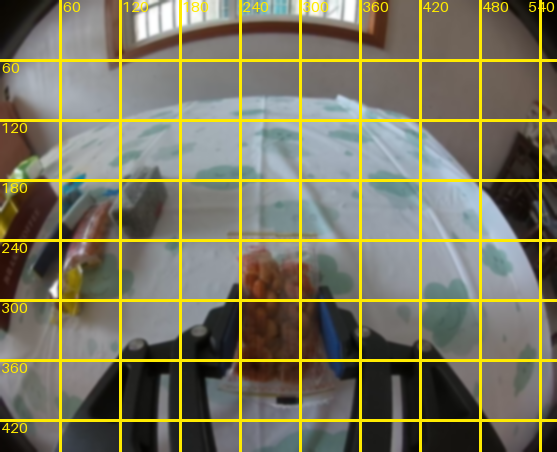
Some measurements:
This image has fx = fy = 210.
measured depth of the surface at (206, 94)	0.92m
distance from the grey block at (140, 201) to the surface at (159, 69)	1.21m
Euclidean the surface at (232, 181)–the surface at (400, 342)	0.20m
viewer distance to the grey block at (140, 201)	0.14m
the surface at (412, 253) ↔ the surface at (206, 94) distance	1.19m
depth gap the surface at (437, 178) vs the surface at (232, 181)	0.03m
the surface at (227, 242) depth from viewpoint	0.15m
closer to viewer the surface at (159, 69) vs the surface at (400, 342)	the surface at (400, 342)
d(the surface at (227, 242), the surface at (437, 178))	0.28m
